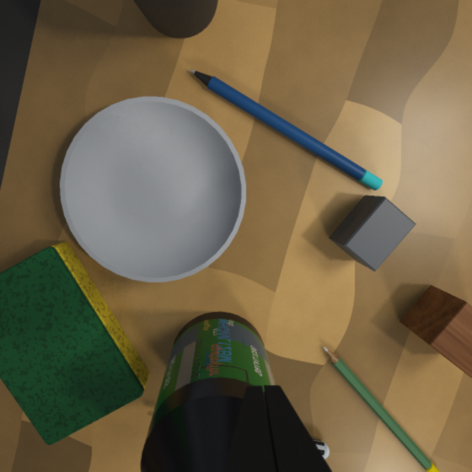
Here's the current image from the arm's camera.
Operator: How far is the block at [372, 231] in front of your fingers, counting only the direction they point?
Robot: Estimated 102 mm.
Operator: distance from camera to the block at [443, 325]?
Robot: I'd estimate 239 mm.
Operator: To aim the TCP right at the pencil at [381, 412], is that up or down in the image?
Robot: It's down.
Operator: How far left or right should I steer the arm to line up with the pen at [289, 130]?
Robot: 28 mm right, approximately.
